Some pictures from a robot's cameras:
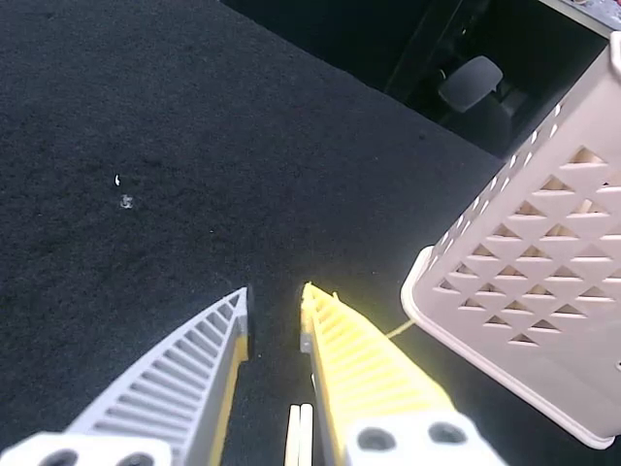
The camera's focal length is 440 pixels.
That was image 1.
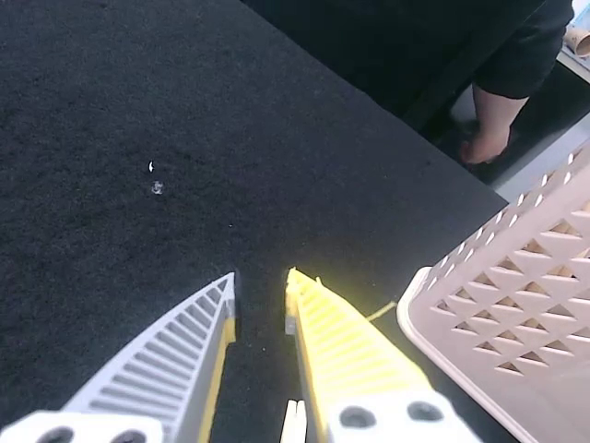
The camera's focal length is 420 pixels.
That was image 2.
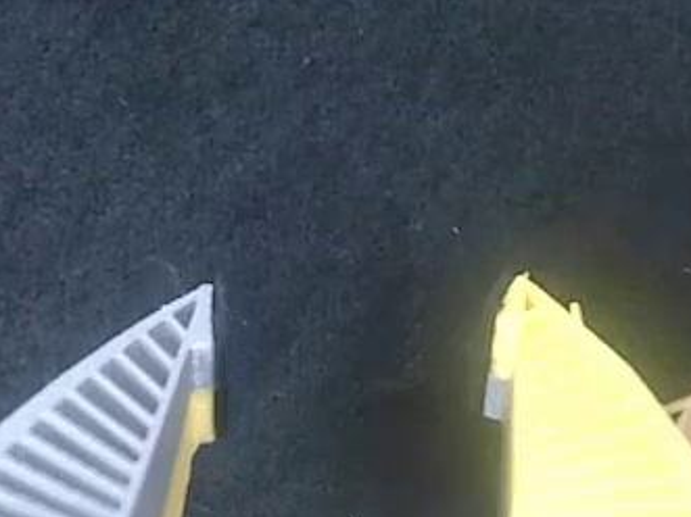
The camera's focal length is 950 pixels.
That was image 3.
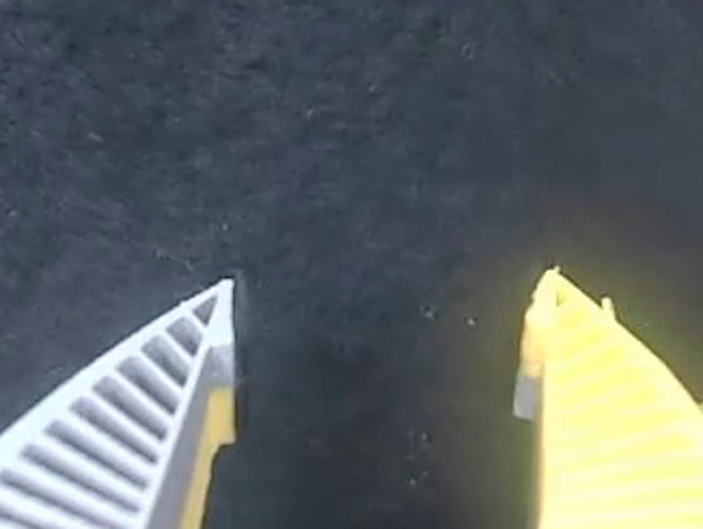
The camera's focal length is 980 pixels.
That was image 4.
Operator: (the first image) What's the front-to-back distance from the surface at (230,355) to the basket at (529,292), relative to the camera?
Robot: Estimated 9.8 centimetres.
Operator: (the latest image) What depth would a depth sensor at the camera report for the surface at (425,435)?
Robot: Around 16.4 centimetres.
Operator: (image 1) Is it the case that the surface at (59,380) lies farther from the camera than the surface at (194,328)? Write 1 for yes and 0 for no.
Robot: 1
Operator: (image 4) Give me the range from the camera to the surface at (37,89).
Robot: Somewhere near 15.9 centimetres.
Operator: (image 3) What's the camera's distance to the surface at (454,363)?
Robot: It's roughly 19.0 centimetres from the lens.
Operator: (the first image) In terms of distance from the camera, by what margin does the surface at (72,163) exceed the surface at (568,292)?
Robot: 4.6 centimetres more distance.
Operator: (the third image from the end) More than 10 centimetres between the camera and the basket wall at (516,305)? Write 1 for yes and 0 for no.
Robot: 1
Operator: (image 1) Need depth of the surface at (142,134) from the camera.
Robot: The camera is 28.3 centimetres from the surface at (142,134).
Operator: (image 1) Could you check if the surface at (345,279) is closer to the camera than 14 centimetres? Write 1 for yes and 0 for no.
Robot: 0
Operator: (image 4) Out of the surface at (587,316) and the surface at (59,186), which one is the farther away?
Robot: The surface at (59,186), I'd say.
